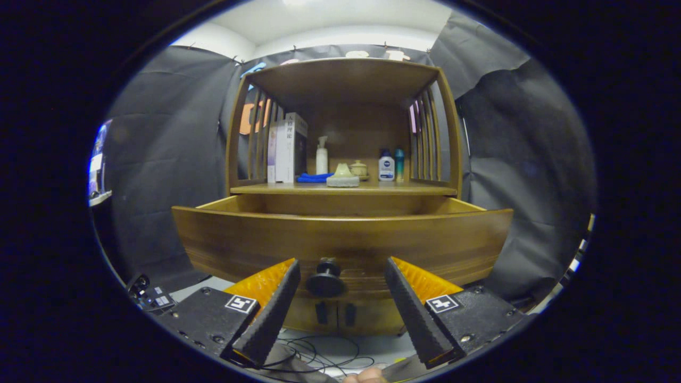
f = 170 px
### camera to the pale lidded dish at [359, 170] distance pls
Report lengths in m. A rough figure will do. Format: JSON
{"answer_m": 0.59}

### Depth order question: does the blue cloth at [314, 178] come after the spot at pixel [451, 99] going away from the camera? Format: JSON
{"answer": true}

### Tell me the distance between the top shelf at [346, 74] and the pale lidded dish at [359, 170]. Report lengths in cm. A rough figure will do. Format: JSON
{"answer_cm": 38}

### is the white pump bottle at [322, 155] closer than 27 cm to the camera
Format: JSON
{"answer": false}

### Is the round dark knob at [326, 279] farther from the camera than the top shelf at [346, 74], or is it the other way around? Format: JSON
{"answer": "top shelf"}

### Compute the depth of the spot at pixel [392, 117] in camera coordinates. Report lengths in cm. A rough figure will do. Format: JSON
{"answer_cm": 63}

